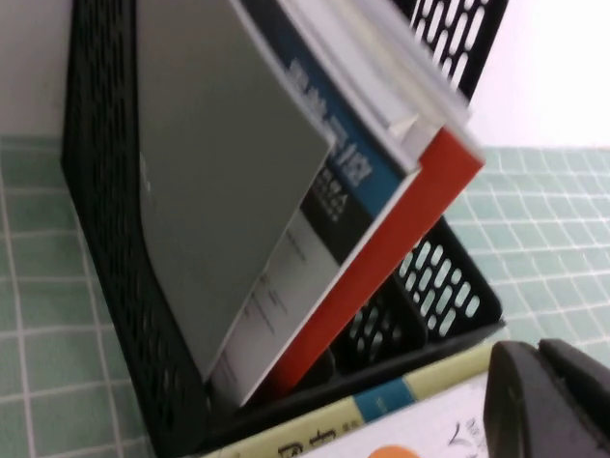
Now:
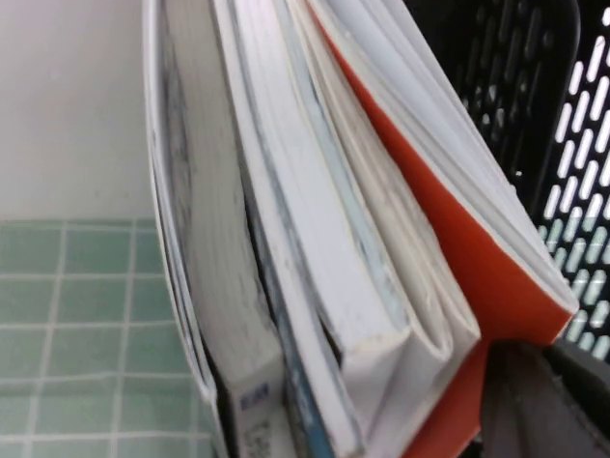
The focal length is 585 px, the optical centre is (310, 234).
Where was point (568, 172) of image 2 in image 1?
hidden
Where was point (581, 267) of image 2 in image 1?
hidden
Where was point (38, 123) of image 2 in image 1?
out of view
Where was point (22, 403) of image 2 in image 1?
out of view
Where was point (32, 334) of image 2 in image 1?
out of view
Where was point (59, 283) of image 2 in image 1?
out of view
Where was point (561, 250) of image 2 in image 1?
hidden
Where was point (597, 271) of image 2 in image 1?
hidden
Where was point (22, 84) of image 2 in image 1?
out of view
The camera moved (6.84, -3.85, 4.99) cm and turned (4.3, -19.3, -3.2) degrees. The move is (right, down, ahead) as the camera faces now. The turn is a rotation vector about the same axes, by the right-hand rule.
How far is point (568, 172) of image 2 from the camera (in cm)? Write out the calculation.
In image 1: hidden, so can't triangulate
Depth ≈ 40.1 cm
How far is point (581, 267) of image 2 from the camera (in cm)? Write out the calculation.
In image 1: hidden, so can't triangulate
Depth ≈ 40.3 cm
